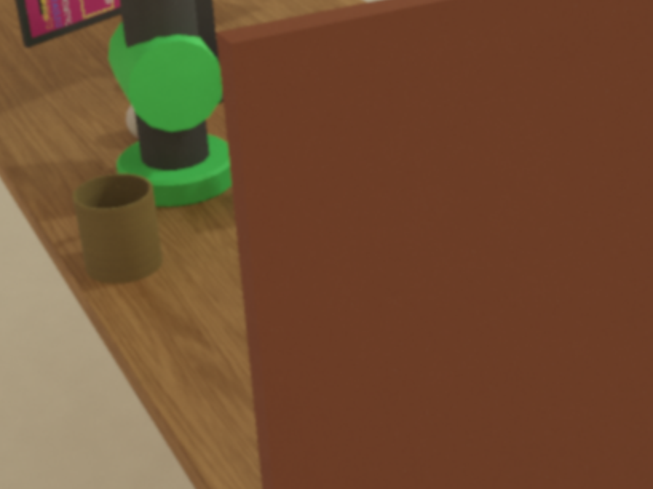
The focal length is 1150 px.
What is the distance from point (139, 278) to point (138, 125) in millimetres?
225

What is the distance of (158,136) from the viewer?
4.484 ft

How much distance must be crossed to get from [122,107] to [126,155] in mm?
235

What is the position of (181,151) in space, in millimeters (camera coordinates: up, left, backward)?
(110, 170, -1378)

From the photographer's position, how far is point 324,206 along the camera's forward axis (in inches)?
26.30

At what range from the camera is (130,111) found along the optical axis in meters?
1.52

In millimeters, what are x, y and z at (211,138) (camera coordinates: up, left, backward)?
(133, 143, -1462)

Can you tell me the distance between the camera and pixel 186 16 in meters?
1.31

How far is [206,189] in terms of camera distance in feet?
4.53

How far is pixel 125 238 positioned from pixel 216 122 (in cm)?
41.0

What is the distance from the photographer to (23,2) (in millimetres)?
1439

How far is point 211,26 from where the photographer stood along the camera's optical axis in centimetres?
171.1

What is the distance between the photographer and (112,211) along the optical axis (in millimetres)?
1197

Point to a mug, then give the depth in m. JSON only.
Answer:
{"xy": [118, 232], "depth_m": 1.210}
